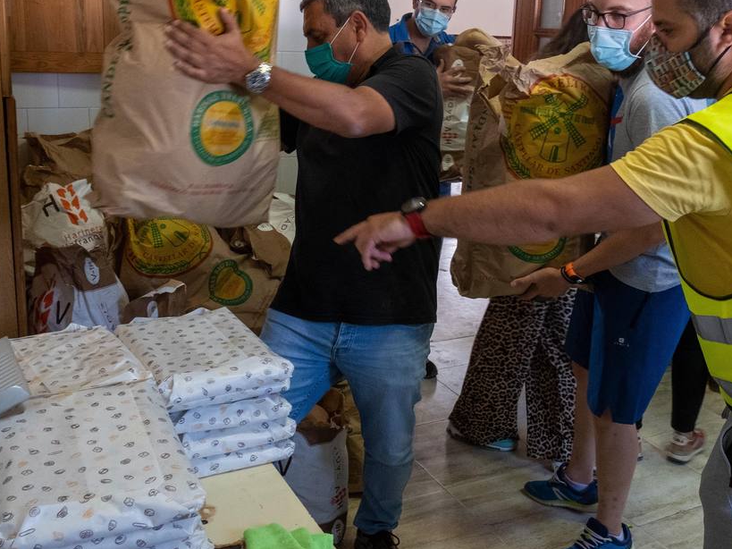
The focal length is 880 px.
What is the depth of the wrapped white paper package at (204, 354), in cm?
148.1
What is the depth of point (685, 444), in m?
3.164
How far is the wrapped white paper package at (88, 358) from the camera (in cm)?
143.5
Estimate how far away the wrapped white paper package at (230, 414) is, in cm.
145.6
